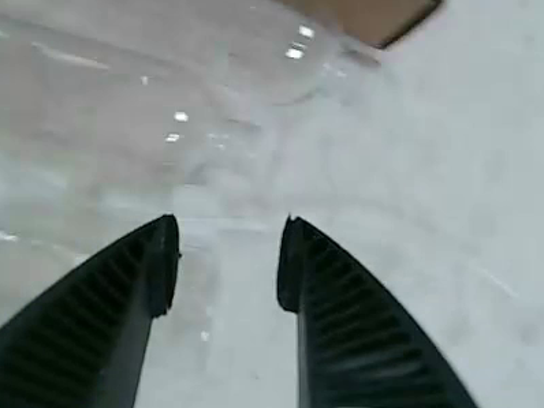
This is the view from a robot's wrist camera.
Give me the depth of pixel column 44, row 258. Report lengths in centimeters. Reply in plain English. It's about 21.6 cm away.
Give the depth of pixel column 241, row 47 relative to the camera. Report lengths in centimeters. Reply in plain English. Estimated at 23.8 cm.
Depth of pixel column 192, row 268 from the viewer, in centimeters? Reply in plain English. Maybe 23.0 cm.
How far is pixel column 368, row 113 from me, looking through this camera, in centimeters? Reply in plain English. Pixel column 368, row 113 sits about 24.6 cm away.
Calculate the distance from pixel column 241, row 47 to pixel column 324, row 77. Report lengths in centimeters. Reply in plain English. Looks like 3.5 cm.
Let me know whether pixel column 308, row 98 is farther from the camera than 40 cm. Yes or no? no
